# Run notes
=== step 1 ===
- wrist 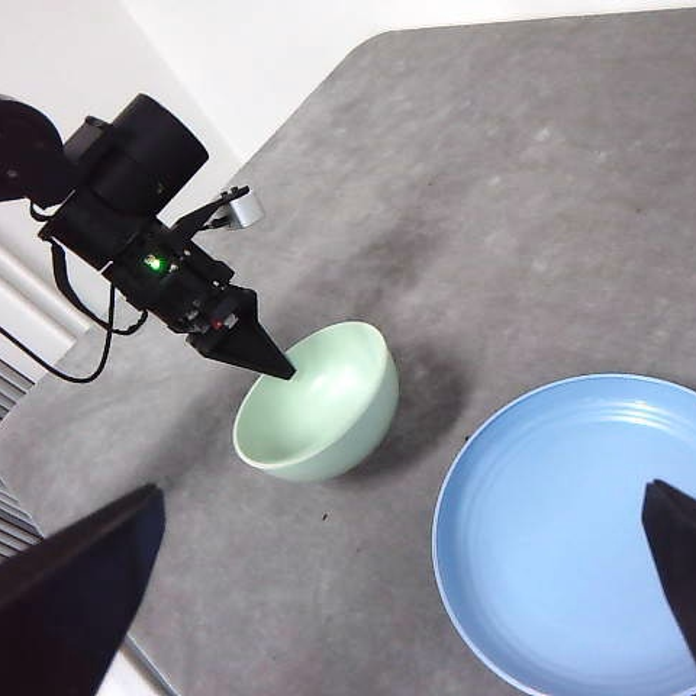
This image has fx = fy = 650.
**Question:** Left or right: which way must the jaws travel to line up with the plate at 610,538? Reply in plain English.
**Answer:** With the gripper as reference, the plate at 610,538 sits to the right.

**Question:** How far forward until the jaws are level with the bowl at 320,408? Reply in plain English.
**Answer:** In the gripper's forward direction, the gap from the tips to the bowl at 320,408 measures 375 millimeters.

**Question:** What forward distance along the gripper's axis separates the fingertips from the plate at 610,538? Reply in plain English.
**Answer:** The axial distance from the jaws to the plate at 610,538 is 213 millimeters.

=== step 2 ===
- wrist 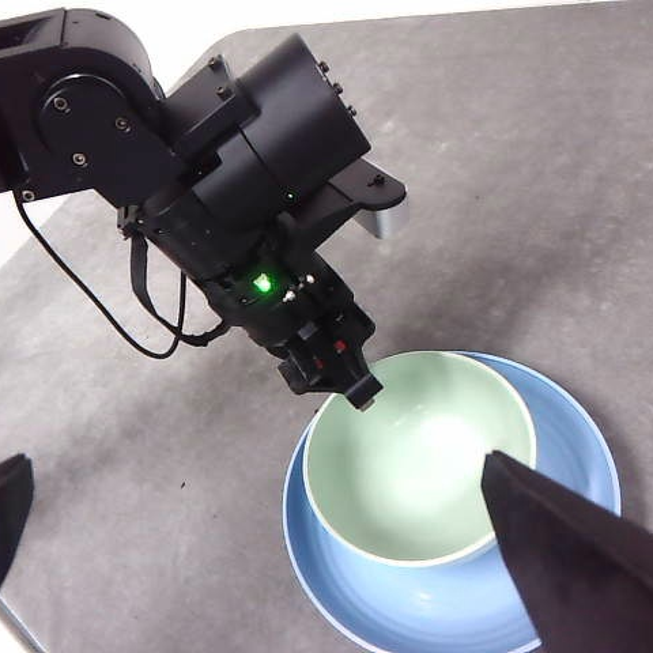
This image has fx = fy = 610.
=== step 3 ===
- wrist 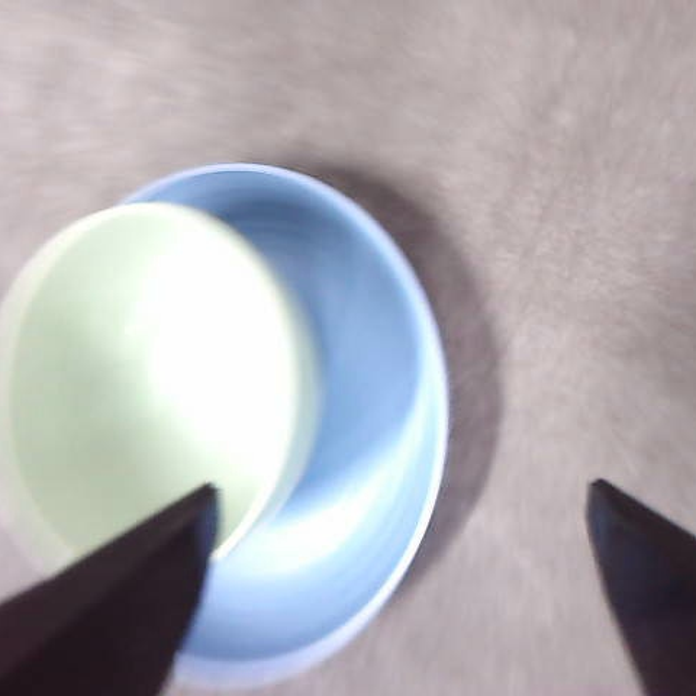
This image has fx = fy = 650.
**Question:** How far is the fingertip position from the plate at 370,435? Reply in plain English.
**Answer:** From the fingertips, the distance to the plate at 370,435 comes to 115 millimeters.

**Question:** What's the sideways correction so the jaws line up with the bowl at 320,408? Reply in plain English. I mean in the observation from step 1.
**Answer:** Compared with the fingertips, the bowl at 320,408 sits off to the side by 67 millimeters left.

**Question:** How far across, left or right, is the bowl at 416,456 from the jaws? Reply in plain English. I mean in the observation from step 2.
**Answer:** The left-right offset of the bowl at 416,456 with respect to the end effector is 106 millimeters right.

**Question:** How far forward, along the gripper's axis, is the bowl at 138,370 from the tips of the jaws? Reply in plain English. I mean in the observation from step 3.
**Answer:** The along-axis distance from the fingertips to the bowl at 138,370 works out to 139 millimeters.

